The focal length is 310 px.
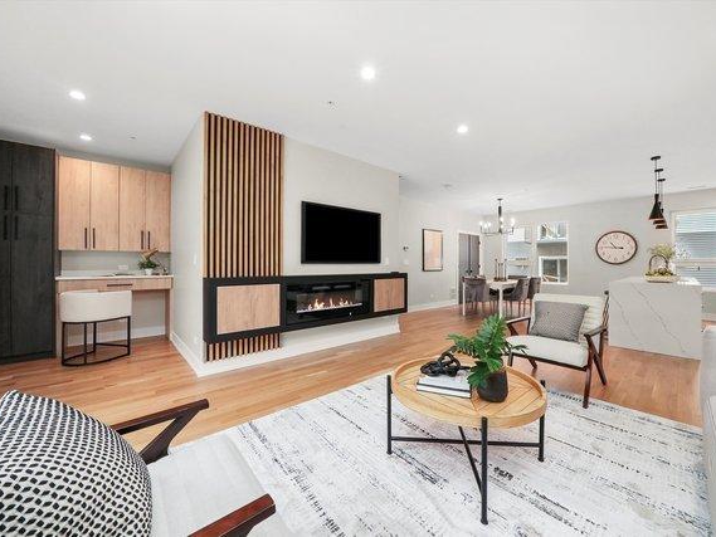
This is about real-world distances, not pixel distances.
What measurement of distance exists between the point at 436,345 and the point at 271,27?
154 inches

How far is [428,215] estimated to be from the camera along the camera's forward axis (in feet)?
25.0

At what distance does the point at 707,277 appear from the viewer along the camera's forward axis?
6.12 metres

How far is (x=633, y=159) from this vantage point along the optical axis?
4.32 m

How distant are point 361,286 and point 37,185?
406 centimetres

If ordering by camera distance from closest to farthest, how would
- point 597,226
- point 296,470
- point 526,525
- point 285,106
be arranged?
point 526,525
point 296,470
point 285,106
point 597,226

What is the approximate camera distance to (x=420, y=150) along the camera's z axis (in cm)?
416

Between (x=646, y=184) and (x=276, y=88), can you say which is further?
(x=646, y=184)

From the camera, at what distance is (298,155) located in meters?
3.95

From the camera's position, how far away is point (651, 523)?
1351mm

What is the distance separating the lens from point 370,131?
3571mm

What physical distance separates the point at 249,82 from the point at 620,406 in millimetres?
4127

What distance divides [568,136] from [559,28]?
2.06 metres

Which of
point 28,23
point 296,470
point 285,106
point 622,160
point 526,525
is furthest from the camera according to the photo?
point 622,160

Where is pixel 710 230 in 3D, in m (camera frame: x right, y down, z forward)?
(7.32, -0.78, 6.08)

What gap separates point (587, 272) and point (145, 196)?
9.54 m

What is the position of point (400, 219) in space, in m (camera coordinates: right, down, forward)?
(0.99, -1.11, 6.92)

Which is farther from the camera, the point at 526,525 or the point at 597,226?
the point at 597,226

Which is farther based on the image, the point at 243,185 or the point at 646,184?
the point at 646,184

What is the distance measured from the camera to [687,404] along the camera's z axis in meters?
2.45

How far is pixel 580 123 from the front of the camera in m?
3.30

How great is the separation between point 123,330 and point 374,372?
13.0ft

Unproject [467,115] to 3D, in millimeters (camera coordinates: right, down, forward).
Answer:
(1157, -1614, 3175)
